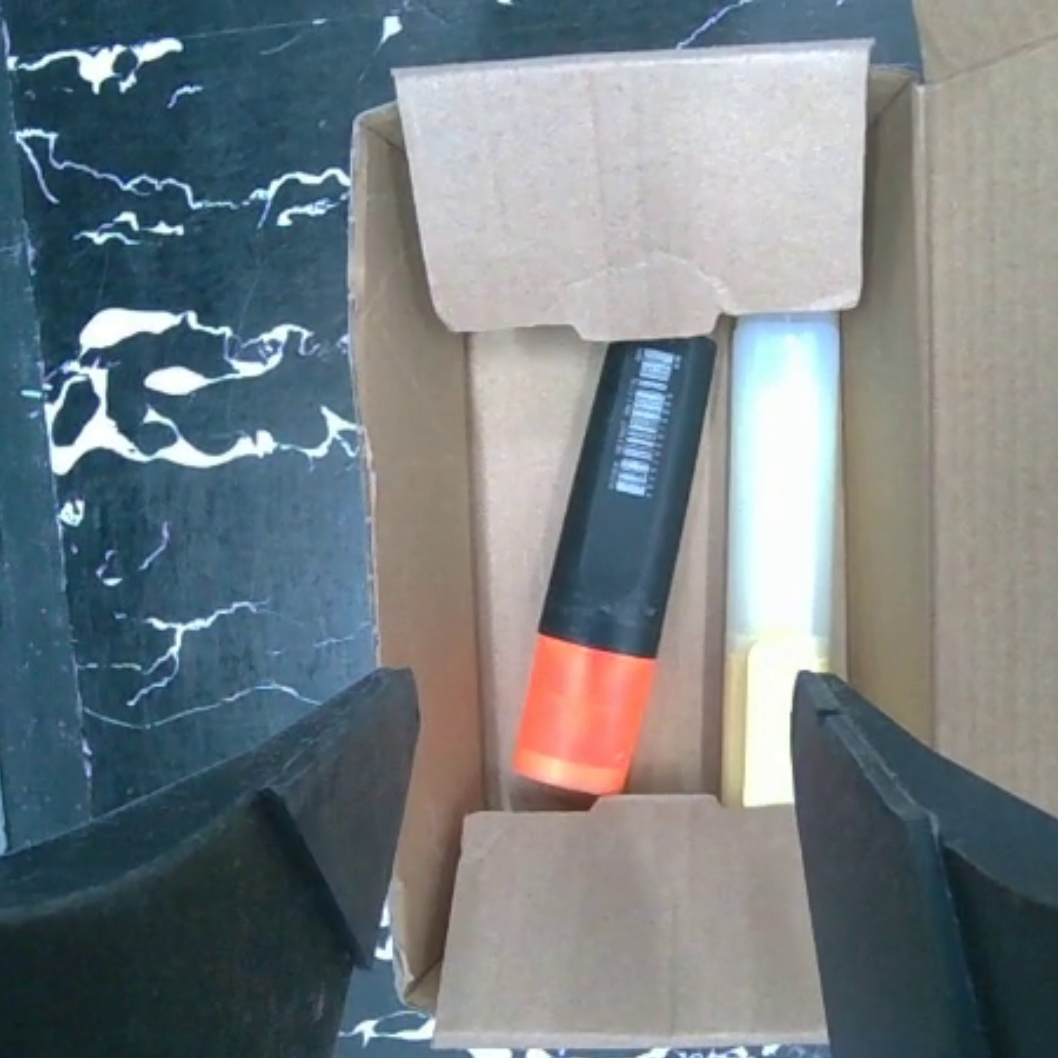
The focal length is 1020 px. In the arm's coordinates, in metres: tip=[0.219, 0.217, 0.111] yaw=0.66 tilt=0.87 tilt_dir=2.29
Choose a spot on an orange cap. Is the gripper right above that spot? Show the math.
Orange cap: at (588, 685)
Where the gripper would land: (633, 649)
Offset right in the image: about -0.010 m
Offset up in the image: about -0.008 m
Image right, in the arm's axes = (cos(yaw), sin(yaw)) = (cos(0.66), sin(0.66)) = (0.790, 0.613)
Image up, in the arm's axes = (-sin(yaw), cos(yaw)) = (-0.613, 0.790)
Move = offset right * image right + offset up * image up = -0.010 * (0.790, 0.613) + (-0.008) * (-0.613, 0.790) = (-0.003, -0.012) m
Target = tip + move = (0.219, 0.217) + (-0.003, -0.012) = (0.216, 0.205) m
Length of the move = sqrt((-0.003)^2 + (-0.012)^2) = 0.012 m
Lined up (within 0.02 m)? 0.012 < 0.02, so yes
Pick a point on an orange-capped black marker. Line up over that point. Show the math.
Orange-capped black marker: at (652, 398)
Where the gripper would land: (633, 649)
Offset right in the image: about 0.005 m
Offset up in the image: about 0.056 m
Image right, in the arm's axes = (cos(yaw), sin(yaw)) = (cos(0.66), sin(0.66)) = (0.790, 0.613)
Image up, in the arm's axes = (-sin(yaw), cos(yaw)) = (-0.613, 0.790)
Move = offset right * image right + offset up * image up = 0.005 * (0.790, 0.613) + 0.056 * (-0.613, 0.790) = (-0.030, 0.047) m
Target = tip + move = (0.219, 0.217) + (-0.030, 0.047) = (0.189, 0.264) m
Length of the move = sqrt((-0.030)^2 + 0.047^2) = 0.056 m
Lined up already (within 0.02 m)? 0.056 >= 0.02, so no
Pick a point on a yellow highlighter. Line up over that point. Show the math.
Yellow highlighter: at (784, 344)
Where the gripper would land: (633, 649)
Offset right in the image: about 0.034 m
Offset up in the image: about 0.067 m
Image right, in the arm's axes = (cos(yaw), sin(yaw)) = (cos(0.66), sin(0.66)) = (0.790, 0.613)
Image up, in the arm's axes = (-sin(yaw), cos(yaw)) = (-0.613, 0.790)
Move = offset right * image right + offset up * image up = 0.034 * (0.790, 0.613) + 0.067 * (-0.613, 0.790) = (-0.014, 0.074) m
Target = tip + move = (0.219, 0.217) + (-0.014, 0.074) = (0.205, 0.291) m
Length of the move = sqrt((-0.014)^2 + 0.074^2) = 0.075 m
Lined up already (within 0.02 m)? 0.075 >= 0.02, so no
